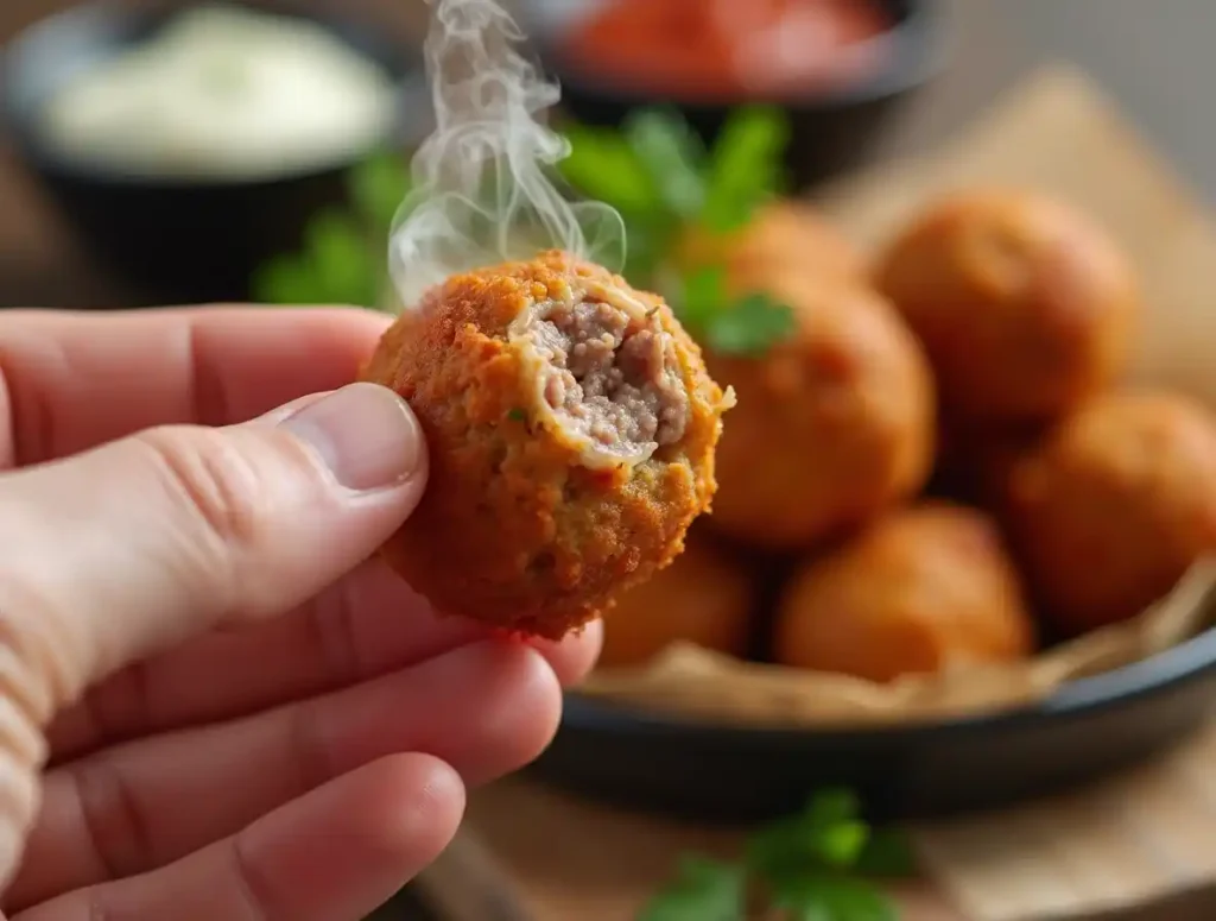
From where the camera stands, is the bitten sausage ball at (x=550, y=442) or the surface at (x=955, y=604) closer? The bitten sausage ball at (x=550, y=442).
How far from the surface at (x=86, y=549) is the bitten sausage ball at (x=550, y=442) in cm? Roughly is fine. 5 cm.
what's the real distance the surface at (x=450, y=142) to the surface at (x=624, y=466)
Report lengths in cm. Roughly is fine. 7 cm.
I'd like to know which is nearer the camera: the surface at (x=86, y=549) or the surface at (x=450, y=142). The surface at (x=86, y=549).
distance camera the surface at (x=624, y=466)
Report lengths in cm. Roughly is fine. 25 cm.
